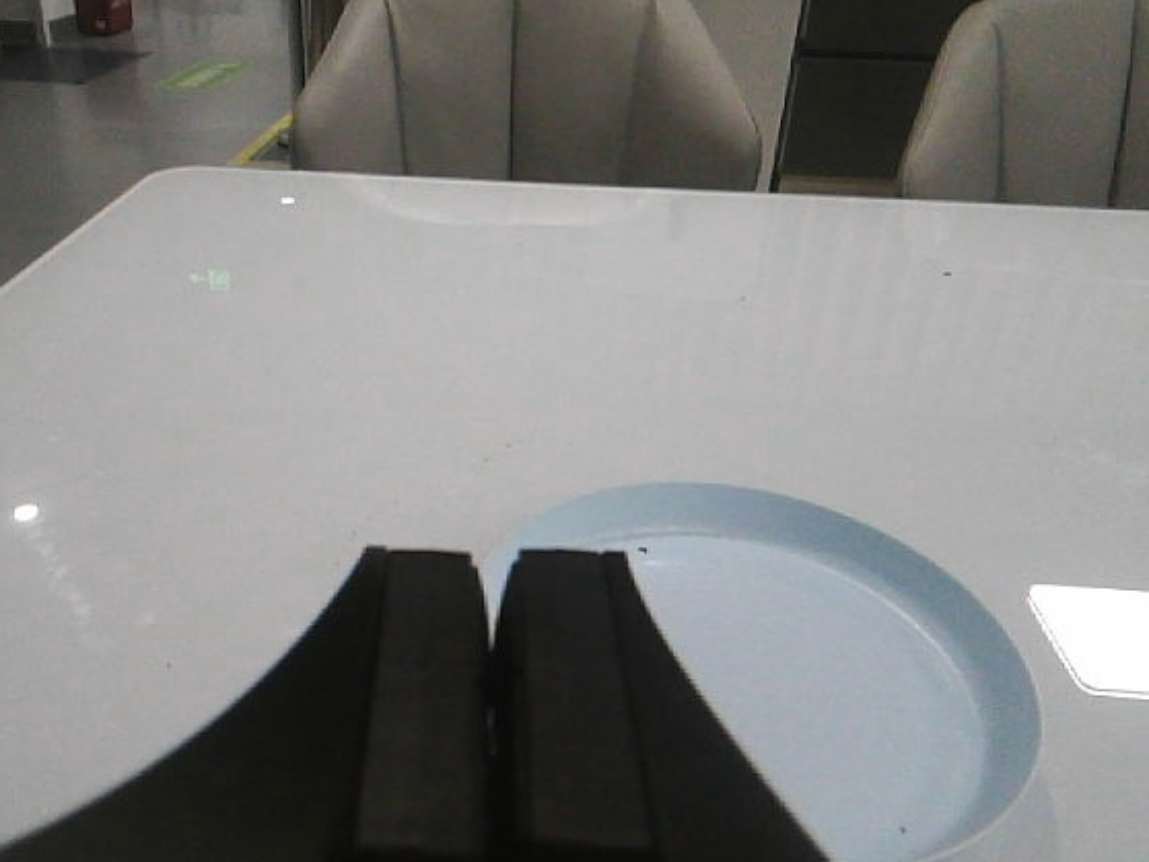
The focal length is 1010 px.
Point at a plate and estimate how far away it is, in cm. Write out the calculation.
Location: (820, 671)
Endpoints: (600, 492), (1008, 809)
Span in the image = sqrt((1008 - 600)^2 + (809 - 492)^2) = 517 px
True span: about 19.0 cm
Distance = focal length * true span / span in the image = 1010 * 19.0 / 517 = 37.1 cm
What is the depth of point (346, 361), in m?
0.563
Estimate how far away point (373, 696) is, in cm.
8.6
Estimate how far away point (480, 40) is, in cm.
111.3
